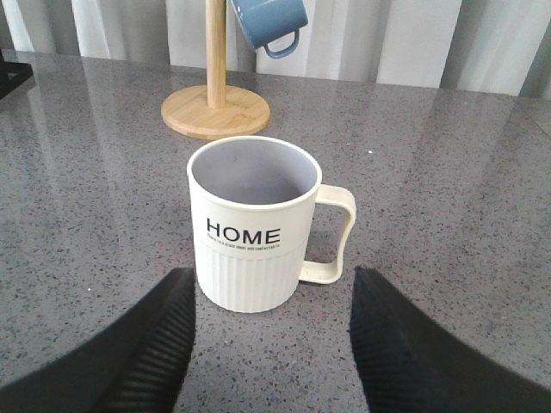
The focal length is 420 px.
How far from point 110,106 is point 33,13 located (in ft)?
0.811

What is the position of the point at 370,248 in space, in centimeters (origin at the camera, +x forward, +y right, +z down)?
(35.8, 8.2, 4.4)

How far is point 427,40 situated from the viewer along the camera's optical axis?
1.991 feet

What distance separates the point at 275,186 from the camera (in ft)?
1.033

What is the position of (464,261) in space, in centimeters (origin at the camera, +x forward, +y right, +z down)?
(35.2, 15.8, 5.4)

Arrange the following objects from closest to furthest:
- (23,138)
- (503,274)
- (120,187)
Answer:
(503,274)
(120,187)
(23,138)

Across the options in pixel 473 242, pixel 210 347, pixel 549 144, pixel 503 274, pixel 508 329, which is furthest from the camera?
pixel 549 144

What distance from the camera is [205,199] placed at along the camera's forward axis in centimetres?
24.0

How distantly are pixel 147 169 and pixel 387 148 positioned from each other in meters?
0.269

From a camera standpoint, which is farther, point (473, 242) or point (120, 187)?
point (120, 187)

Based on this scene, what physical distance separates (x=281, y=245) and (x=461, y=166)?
0.998ft

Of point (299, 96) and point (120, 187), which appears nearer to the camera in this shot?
point (120, 187)

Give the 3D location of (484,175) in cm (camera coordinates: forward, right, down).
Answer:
(46.2, 22.8, -2.3)

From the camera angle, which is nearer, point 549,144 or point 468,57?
point 549,144

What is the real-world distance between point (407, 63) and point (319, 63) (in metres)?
0.129

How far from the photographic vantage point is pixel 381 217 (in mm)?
391

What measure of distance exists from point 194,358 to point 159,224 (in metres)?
0.131

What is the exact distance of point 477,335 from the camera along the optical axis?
11.62 inches

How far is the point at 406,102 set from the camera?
23.51 inches

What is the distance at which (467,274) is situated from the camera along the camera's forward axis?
34.1cm

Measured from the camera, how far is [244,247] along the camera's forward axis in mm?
251

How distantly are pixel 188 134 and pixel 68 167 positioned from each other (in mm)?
129

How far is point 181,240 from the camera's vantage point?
0.348m
